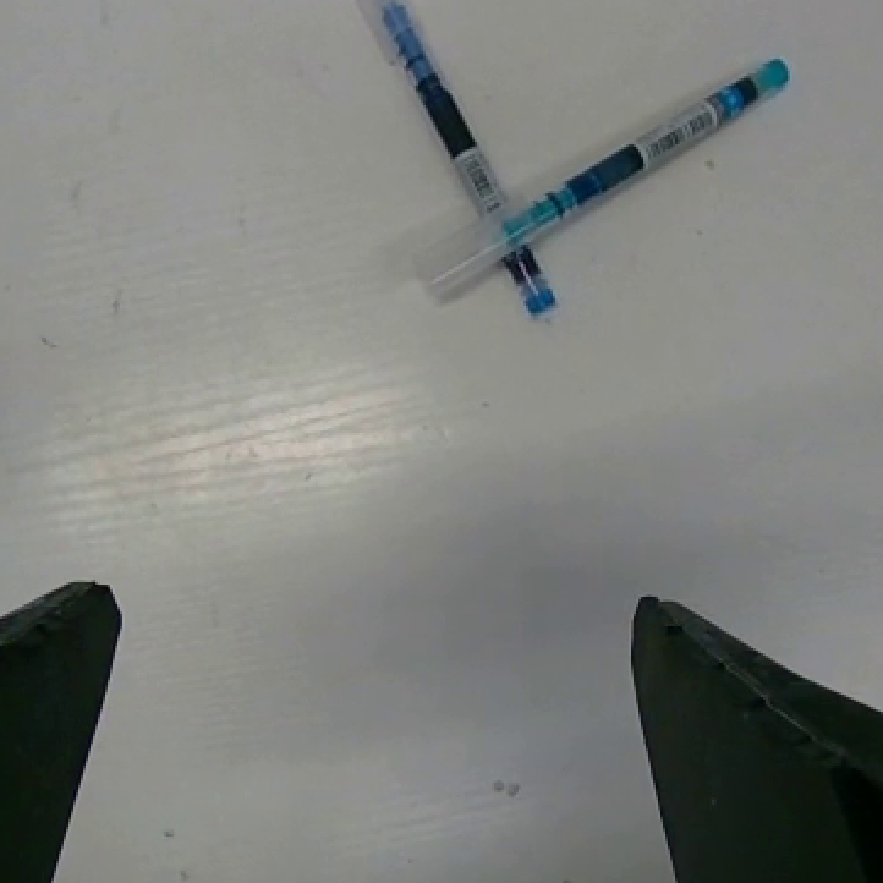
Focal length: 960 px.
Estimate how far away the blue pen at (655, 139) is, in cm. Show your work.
Real span ≈ 13.8 cm
Opposite edges: (426, 282), (782, 61)
Span in the image = √((782 - 426)² + (282 - 61)²) = 419 px
Depth = focal length · real span / span in the image = 960 · 13.8 / 419 = 31.6 cm
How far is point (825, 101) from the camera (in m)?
0.321
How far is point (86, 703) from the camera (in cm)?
14.0
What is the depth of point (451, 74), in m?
0.320
